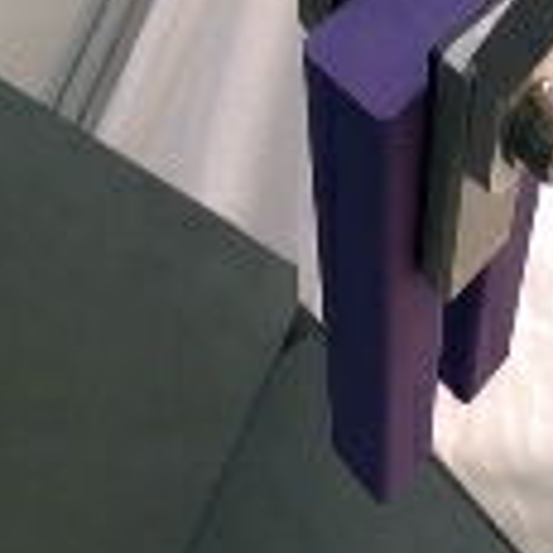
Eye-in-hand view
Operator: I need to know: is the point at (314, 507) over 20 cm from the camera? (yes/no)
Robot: Yes
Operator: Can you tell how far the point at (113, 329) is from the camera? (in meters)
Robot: Depth: 0.407 m.
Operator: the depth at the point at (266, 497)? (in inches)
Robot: Around 17.9 in.
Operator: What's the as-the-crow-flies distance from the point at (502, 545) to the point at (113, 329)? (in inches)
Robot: I'd say 9.4 in.
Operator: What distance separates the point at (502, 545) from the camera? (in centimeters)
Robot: Roughly 42.6 cm from the viewpoint.
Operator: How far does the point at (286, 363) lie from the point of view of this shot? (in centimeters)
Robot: About 52.0 cm.
